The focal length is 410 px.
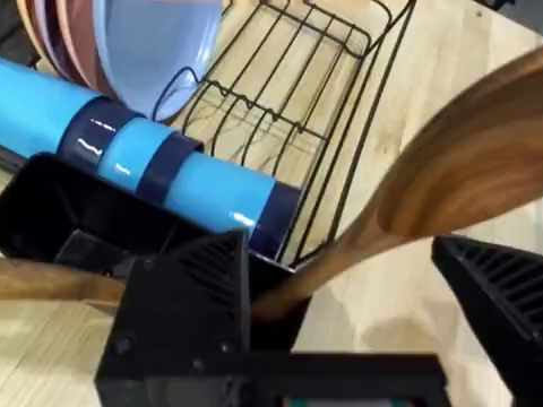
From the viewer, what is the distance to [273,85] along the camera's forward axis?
447 mm

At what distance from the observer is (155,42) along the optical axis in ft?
1.103

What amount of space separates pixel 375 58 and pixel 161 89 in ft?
0.884

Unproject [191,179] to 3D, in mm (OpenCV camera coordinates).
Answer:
(-52, -16, 265)

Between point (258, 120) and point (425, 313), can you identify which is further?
point (258, 120)

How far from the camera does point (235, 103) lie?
0.408 metres

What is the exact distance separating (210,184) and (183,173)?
0.064ft

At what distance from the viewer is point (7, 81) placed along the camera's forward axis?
26.1 cm

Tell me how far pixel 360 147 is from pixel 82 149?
0.275 m

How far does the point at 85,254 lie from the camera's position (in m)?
0.272

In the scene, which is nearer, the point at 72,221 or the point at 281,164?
the point at 72,221

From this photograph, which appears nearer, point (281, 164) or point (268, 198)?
point (268, 198)

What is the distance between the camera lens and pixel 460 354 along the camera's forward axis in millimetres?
363

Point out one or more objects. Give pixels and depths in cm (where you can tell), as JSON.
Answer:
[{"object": "darker band", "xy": [91, 132]}, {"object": "spoon", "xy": [502, 147]}, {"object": "pale blue plate", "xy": [162, 45], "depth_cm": 34.5}]

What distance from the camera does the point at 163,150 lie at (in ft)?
0.862

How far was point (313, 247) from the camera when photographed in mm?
368

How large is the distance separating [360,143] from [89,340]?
30.8cm

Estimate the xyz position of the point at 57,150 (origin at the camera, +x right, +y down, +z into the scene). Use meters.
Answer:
(-0.135, -0.033, 0.253)
